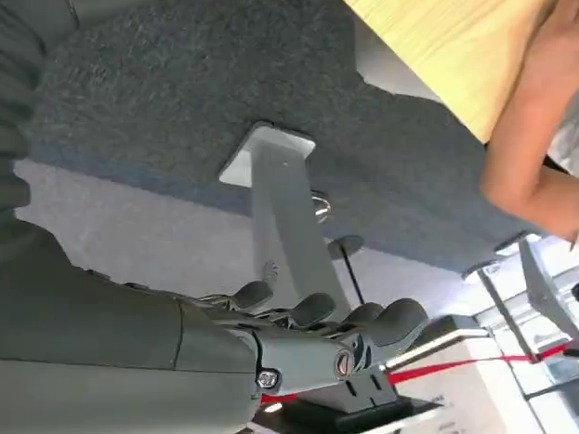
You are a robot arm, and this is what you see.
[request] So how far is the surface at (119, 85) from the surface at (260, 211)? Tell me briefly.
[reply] Looks like 0.58 meters.
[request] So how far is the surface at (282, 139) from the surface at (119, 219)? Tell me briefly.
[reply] Looks like 0.75 meters.
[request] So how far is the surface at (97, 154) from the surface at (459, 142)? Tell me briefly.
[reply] Looks like 1.57 meters.
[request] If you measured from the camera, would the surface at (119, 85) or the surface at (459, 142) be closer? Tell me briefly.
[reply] The surface at (119, 85) is closer.
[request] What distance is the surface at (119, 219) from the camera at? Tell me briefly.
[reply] It's about 1.67 meters away.
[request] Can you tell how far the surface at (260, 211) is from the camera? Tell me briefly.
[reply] It's about 1.40 meters away.
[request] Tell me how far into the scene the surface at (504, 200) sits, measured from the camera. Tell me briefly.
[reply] Depth: 0.60 meters.
